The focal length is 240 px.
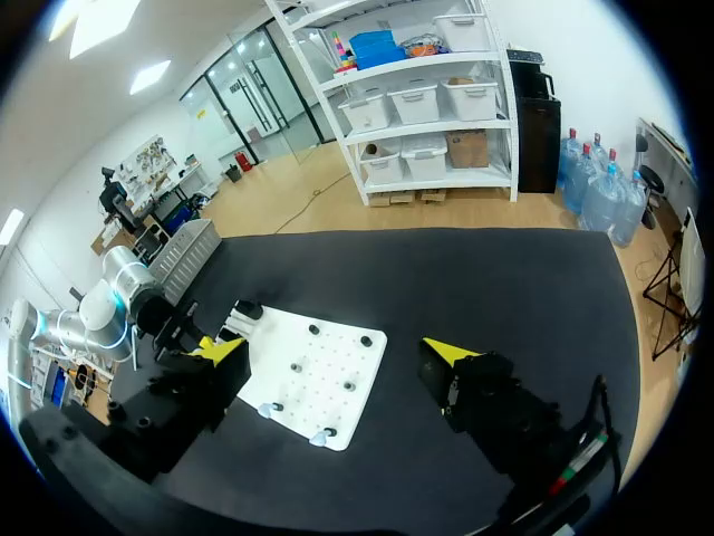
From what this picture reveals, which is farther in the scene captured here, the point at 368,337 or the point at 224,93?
the point at 224,93

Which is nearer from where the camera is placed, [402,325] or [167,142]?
[402,325]

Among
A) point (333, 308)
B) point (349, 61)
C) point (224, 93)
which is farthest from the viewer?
point (224, 93)

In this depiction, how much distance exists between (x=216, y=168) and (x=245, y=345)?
5224 mm

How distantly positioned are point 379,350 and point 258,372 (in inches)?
7.16

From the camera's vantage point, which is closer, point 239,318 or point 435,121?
point 239,318

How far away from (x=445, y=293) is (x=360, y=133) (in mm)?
1414

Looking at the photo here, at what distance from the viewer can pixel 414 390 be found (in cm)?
22.4

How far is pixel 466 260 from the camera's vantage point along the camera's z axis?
308 mm

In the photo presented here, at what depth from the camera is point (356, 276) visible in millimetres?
371

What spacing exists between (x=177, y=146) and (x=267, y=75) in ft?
7.678

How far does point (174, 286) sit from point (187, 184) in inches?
168.99

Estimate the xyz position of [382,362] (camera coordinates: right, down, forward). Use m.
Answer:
(0.047, 0.122, 0.262)

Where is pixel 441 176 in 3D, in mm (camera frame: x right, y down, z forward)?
(668, -564, 1432)

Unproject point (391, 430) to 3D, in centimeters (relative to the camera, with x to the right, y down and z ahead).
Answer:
(5.2, 18.3, 20.2)

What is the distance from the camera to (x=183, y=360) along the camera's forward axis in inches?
2.56

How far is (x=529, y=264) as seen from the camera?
258 millimetres

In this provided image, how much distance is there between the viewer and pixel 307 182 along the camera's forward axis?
2.585 metres

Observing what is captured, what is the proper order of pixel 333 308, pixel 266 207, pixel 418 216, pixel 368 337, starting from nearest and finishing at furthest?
pixel 368 337 → pixel 333 308 → pixel 418 216 → pixel 266 207

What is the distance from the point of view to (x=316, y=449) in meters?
0.210

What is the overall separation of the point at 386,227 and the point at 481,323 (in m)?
1.394

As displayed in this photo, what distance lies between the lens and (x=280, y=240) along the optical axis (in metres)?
0.528

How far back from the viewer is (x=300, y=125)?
3.279 meters
